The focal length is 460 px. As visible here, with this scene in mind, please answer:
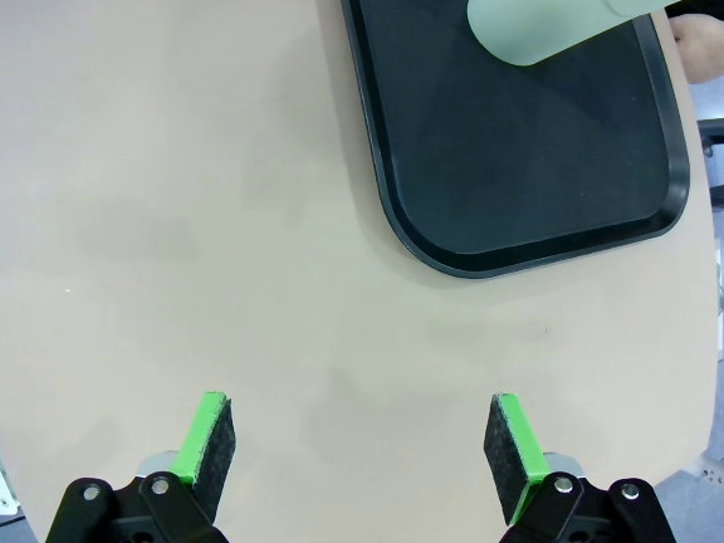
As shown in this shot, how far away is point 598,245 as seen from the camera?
0.287 meters

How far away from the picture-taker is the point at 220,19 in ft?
0.795

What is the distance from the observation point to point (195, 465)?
0.317 ft

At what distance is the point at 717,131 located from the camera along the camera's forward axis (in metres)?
1.126

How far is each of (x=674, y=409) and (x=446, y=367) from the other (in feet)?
0.795

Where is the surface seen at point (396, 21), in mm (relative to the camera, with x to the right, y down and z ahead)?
(22, -159, 259)

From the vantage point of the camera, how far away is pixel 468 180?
27.3 centimetres

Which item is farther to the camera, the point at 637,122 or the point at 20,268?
the point at 637,122

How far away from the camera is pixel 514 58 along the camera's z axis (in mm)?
265

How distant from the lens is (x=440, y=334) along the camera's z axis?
0.281 metres

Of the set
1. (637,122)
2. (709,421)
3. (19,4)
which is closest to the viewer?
(19,4)

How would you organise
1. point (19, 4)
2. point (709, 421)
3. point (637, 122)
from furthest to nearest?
point (709, 421) > point (637, 122) > point (19, 4)

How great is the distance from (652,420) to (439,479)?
0.672 ft

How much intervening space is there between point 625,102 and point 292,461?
0.355 m

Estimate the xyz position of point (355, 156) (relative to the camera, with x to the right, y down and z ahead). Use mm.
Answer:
(-4, -68, 264)

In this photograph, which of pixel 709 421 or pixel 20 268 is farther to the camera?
pixel 709 421

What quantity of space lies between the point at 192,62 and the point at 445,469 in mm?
310

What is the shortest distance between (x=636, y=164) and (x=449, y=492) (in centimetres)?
28.2

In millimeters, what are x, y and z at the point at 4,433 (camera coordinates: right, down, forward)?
(-245, 110, 227)

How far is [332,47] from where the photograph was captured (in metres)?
0.257

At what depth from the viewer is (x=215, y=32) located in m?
0.242

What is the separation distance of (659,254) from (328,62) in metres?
0.289
